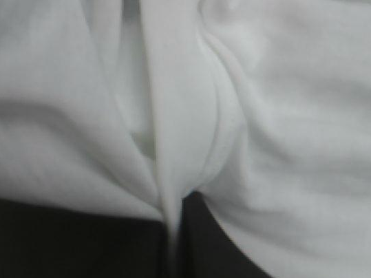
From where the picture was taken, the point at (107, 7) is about 91 millimeters away.
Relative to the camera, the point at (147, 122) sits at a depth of 100 millimeters.
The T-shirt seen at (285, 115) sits 105 millimeters from the camera.
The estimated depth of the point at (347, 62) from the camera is 99 millimeters.
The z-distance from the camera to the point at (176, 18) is 95 millimeters.
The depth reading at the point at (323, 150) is 107 millimeters.
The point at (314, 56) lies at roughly 100 millimeters from the camera.
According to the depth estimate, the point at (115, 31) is 93 millimeters from the camera.
